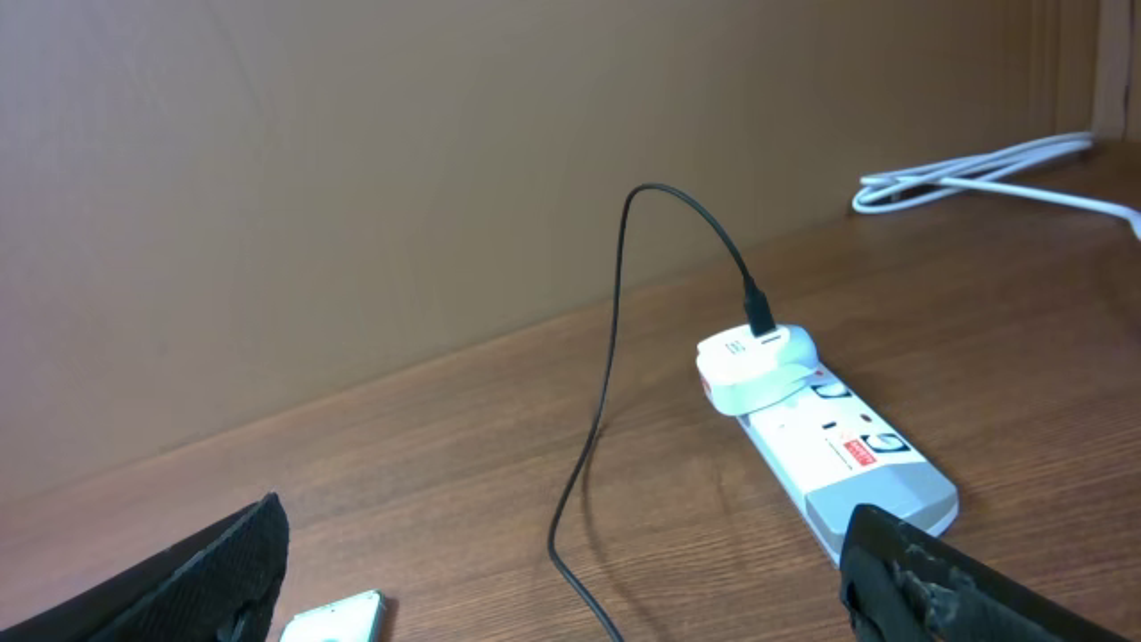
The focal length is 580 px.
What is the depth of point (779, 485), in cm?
32.6
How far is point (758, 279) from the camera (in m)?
0.551
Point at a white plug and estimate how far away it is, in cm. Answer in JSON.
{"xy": [755, 368], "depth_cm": 33.8}
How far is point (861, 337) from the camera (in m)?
0.418
